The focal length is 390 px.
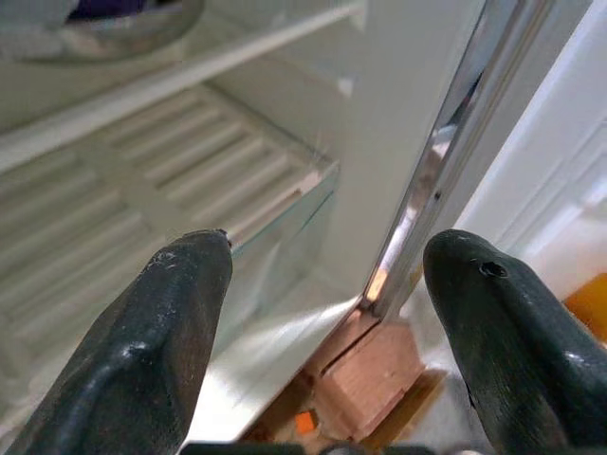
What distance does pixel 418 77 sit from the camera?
321mm

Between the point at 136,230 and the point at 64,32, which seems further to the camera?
the point at 136,230

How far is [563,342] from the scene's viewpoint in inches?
2.32

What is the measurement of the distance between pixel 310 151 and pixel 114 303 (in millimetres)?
370

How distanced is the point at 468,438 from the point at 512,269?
825 millimetres

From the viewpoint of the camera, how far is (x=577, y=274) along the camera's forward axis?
430 mm

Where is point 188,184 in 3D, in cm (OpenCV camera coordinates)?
(-11.5, -4.0, 36.4)

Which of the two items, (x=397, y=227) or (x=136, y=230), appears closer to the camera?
(x=136, y=230)

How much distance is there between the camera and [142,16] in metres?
0.195

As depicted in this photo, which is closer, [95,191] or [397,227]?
[95,191]

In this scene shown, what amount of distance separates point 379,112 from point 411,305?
29.7 cm

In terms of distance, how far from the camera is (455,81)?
0.308m

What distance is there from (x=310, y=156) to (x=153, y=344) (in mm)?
367

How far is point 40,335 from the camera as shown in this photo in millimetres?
271

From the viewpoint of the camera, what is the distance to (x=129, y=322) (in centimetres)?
6.0

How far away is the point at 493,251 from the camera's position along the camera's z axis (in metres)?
0.081

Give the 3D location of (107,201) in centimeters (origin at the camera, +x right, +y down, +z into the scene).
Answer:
(-18.0, -2.2, 34.1)
